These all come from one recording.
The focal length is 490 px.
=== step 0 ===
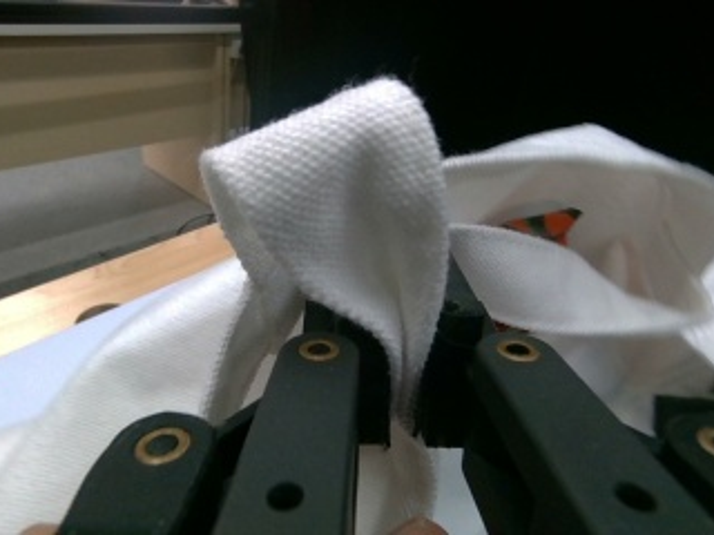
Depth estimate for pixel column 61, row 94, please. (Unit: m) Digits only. 1.36
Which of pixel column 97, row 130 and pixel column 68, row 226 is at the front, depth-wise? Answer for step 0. pixel column 97, row 130
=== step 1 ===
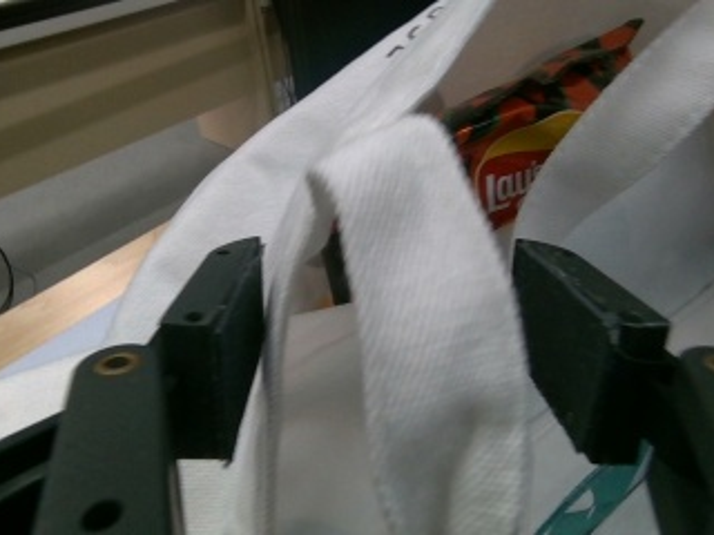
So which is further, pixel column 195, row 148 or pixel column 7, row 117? pixel column 195, row 148
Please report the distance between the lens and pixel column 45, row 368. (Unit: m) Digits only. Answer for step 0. 0.35
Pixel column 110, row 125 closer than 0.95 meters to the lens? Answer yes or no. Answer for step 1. No
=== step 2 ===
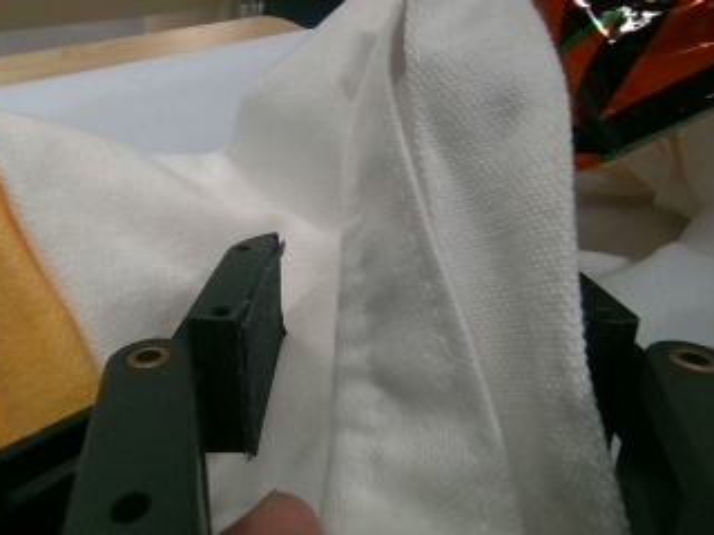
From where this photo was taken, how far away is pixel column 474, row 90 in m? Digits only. 0.08
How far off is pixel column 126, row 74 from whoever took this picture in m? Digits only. 0.29
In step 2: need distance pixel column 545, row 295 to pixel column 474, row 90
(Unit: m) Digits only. 0.04
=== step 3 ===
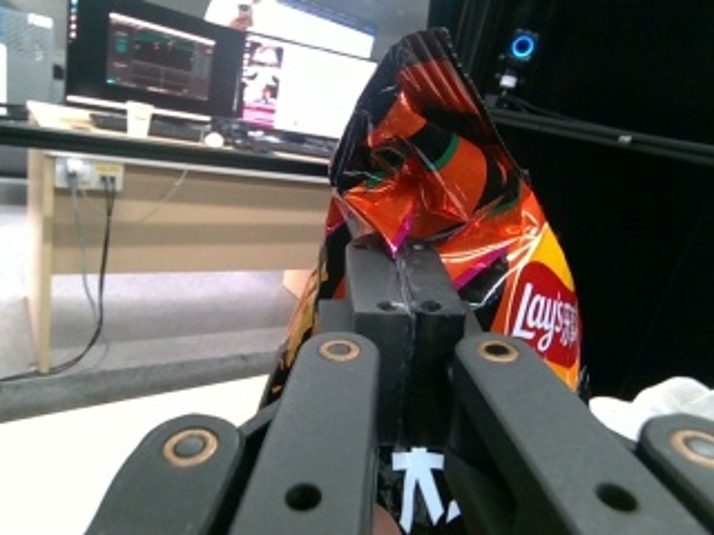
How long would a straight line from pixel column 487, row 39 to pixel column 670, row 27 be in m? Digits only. 0.47
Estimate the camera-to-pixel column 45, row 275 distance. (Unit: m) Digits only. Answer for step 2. 0.09
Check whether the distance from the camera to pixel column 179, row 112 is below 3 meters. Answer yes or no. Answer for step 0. Yes
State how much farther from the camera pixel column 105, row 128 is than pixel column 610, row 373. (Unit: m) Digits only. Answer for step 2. 0.17
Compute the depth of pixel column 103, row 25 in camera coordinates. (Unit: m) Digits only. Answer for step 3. 1.48
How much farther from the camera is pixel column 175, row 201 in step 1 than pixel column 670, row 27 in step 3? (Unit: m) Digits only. 0.74
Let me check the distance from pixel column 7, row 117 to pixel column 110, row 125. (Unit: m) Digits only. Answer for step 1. 0.28
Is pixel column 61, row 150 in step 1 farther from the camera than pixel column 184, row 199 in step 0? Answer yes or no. No
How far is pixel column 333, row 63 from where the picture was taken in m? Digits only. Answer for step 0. 1.39
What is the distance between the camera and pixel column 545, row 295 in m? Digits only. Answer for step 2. 0.07
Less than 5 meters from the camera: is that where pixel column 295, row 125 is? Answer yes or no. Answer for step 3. Yes
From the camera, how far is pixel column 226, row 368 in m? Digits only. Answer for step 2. 0.08
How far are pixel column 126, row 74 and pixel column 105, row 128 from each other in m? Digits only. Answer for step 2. 0.07
